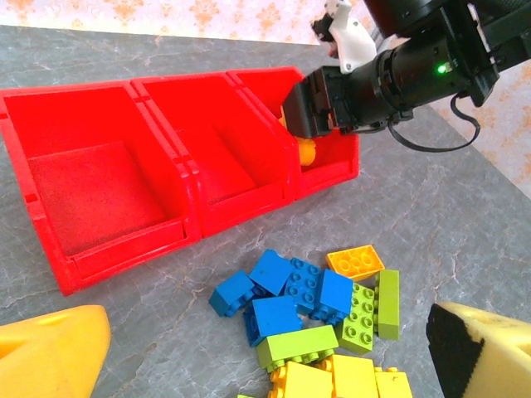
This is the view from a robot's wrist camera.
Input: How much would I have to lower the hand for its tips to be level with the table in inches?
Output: The drop is 8.0 inches.
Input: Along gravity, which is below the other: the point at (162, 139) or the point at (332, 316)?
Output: The point at (332, 316) is lower.
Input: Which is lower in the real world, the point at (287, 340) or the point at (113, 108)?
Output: It's the point at (287, 340).
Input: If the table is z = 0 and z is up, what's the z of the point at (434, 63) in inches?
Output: It's 8.5 inches up.
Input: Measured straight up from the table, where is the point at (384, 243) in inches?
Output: It's 0.0 inches up.
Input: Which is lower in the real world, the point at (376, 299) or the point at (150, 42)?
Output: It's the point at (150, 42).
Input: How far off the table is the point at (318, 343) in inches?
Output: Its height is 1.2 inches.
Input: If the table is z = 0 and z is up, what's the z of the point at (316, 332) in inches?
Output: Its height is 1.2 inches.
